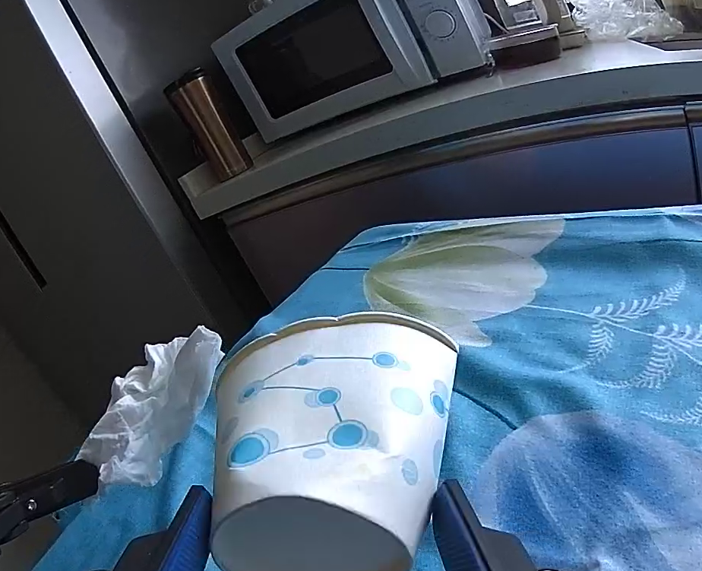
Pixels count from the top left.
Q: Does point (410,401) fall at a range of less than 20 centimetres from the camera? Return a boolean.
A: true
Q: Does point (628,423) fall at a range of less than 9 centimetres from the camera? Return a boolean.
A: false
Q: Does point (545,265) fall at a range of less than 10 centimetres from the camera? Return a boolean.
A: false
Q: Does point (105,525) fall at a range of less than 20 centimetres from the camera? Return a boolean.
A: false
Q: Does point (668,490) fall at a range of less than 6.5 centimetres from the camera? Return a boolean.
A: false
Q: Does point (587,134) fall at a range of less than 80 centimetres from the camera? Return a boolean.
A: true
